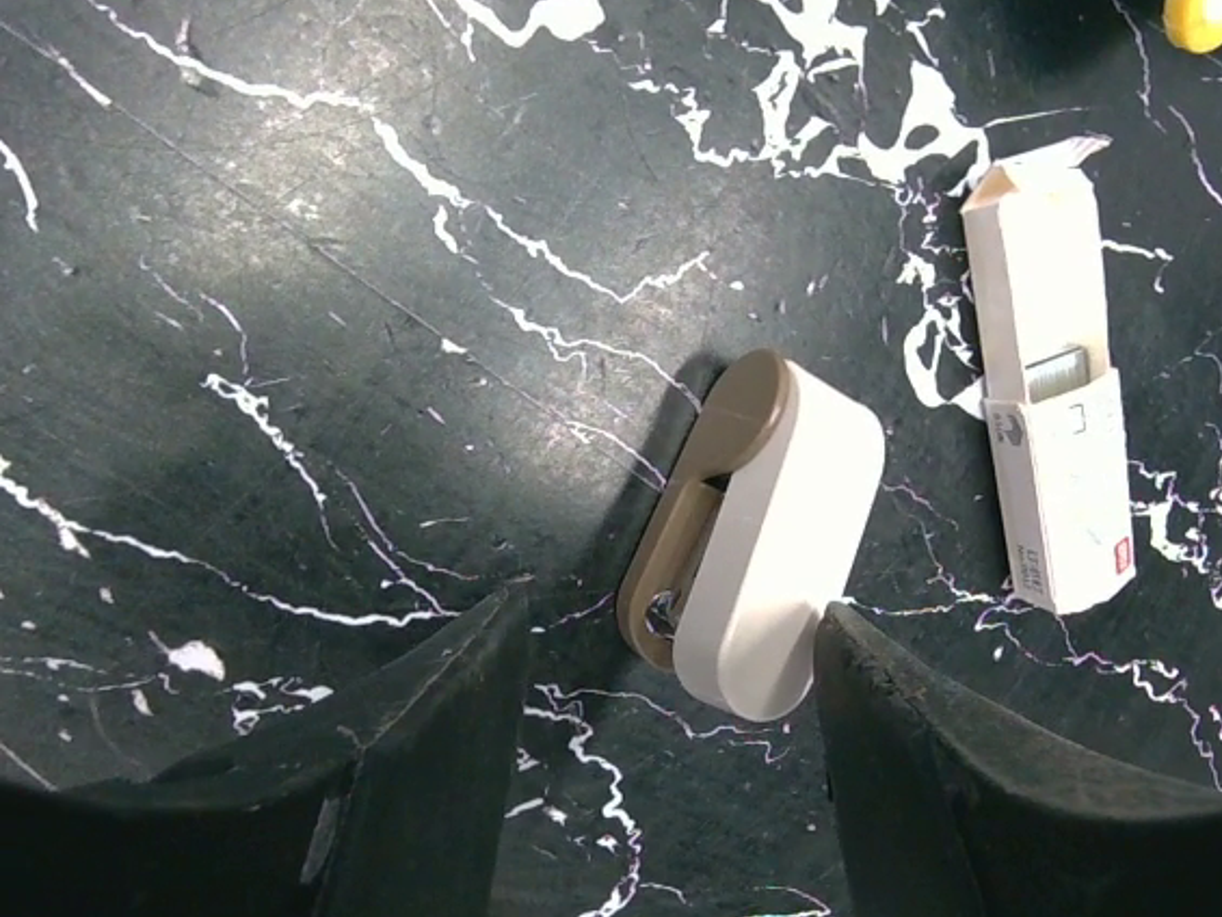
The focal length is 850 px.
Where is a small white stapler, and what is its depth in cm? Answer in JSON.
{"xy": [751, 539], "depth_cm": 14.8}
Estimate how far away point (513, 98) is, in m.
0.149
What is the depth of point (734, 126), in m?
0.167
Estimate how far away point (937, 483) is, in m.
0.205
